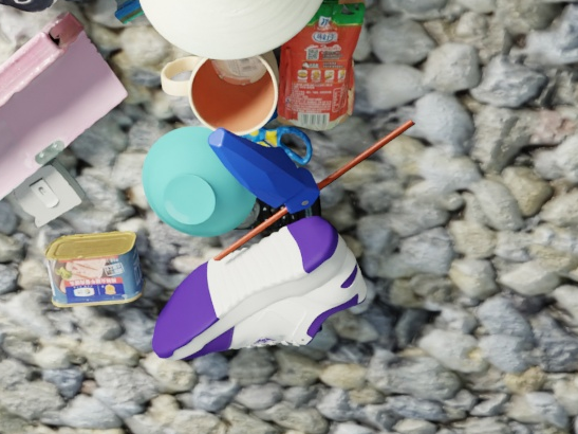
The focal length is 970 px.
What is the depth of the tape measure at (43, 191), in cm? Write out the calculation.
Endpoints: (26, 214), (72, 176)
Real size ~ 6.3 cm
Apparent size = sqrt((72 - 26)**2 + (214 - 176)**2) = 60 px
Depth = focal length * real size / apparent size = 970 * 6.3 / 60 = 101.8 cm
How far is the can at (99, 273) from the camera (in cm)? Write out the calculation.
Endpoints: (47, 268), (141, 268)
Real size ~ 10.0 cm
Apparent size = 141 - 47 = 94 px
Depth = focal length * real size / apparent size = 970 * 10.0 / 94 = 103.2 cm
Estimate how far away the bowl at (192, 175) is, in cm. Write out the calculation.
Endpoints: (160, 137), (224, 234)
Real size ~ 11.7 cm
Apparent size = sqrt((224 - 160)**2 + (234 - 137)**2) = 116 px
Depth = focal length * real size / apparent size = 970 * 11.7 / 116 = 97.8 cm
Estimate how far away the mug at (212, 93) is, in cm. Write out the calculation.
Endpoints: (160, 81), (279, 81)
Real size ~ 11.2 cm
Apparent size = 279 - 160 = 119 px
Depth = focal length * real size / apparent size = 970 * 11.2 / 119 = 91.3 cm
